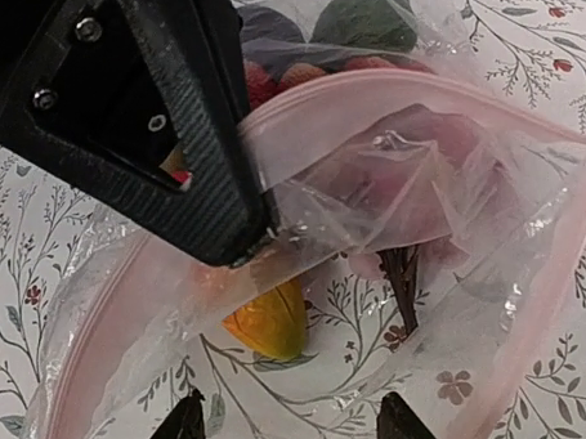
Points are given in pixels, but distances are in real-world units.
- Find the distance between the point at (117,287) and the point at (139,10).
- about 64 millimetres
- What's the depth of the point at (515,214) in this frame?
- about 211 millimetres
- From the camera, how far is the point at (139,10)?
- about 83 millimetres
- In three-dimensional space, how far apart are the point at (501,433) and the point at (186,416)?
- about 144 millimetres
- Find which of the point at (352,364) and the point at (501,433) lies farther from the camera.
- the point at (352,364)
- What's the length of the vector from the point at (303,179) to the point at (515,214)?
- about 169 millimetres
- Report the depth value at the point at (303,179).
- about 88 millimetres
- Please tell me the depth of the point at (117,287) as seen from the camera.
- about 99 millimetres
